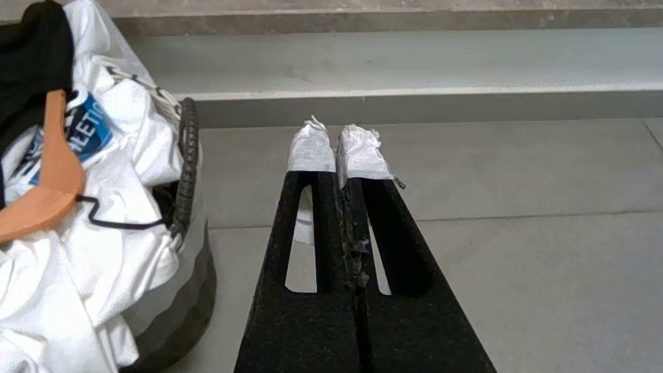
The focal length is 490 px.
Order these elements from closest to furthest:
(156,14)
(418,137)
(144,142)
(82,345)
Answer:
(82,345)
(144,142)
(156,14)
(418,137)

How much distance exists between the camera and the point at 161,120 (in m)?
0.523

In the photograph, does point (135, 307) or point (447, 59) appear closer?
point (135, 307)

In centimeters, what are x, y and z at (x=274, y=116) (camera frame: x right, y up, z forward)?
(-11.2, 14.0, 96.6)

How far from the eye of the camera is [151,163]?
486 mm

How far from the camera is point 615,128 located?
1.031 metres

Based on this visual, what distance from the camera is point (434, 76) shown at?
0.937 metres

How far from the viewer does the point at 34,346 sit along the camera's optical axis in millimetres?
365

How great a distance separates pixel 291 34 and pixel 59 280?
58.4 cm

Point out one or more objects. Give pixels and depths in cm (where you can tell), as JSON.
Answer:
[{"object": "white printed shirt", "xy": [53, 281], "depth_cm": 39.0}, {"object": "wooden hanger", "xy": [48, 182]}]

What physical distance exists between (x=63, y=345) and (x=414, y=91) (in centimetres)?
75.1

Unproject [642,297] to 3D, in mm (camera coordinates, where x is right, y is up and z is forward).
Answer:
(480, -170, 813)

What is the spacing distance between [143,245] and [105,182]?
0.274 feet

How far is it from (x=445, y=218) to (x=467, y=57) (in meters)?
0.292

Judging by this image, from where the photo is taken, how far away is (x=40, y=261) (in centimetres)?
41.1

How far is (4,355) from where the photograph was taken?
35.6 cm

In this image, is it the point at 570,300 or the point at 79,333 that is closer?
the point at 79,333

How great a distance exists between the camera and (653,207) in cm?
91.7
